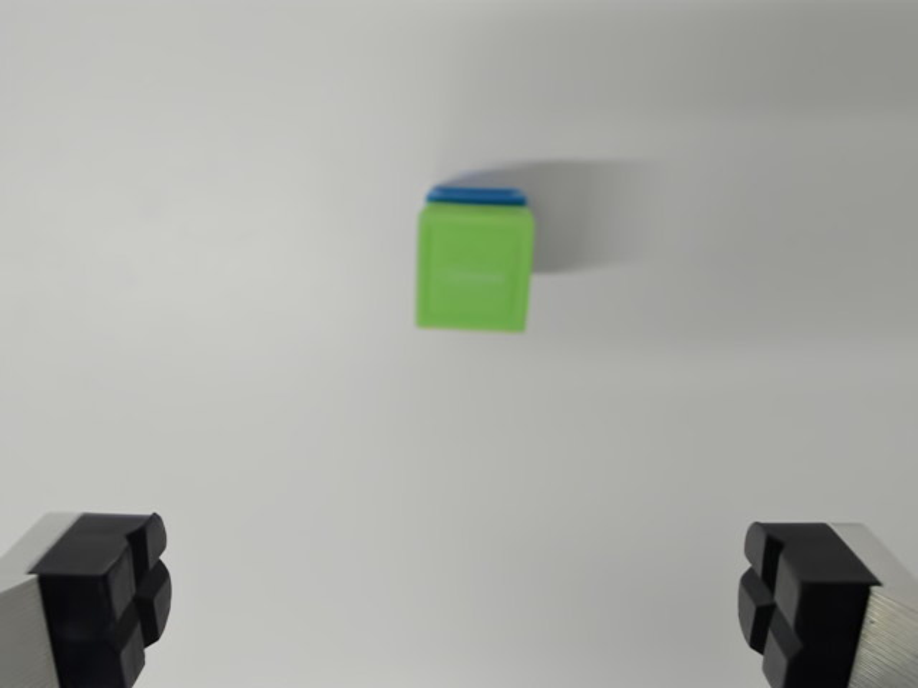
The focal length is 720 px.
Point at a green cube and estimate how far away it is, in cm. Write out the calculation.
Position in the image: (474, 247)
Endpoints: (419, 264), (531, 269)
Size in pixels = √((531 - 419)² + (269 - 264)²) = 112 px
True size ≈ 5.2 cm
Depth = focal length × true size / size in pixels = 720 × 5.2 / 112 = 33.4 cm
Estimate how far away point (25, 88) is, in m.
0.42
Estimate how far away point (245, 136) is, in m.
0.43
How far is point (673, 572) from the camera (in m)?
0.51
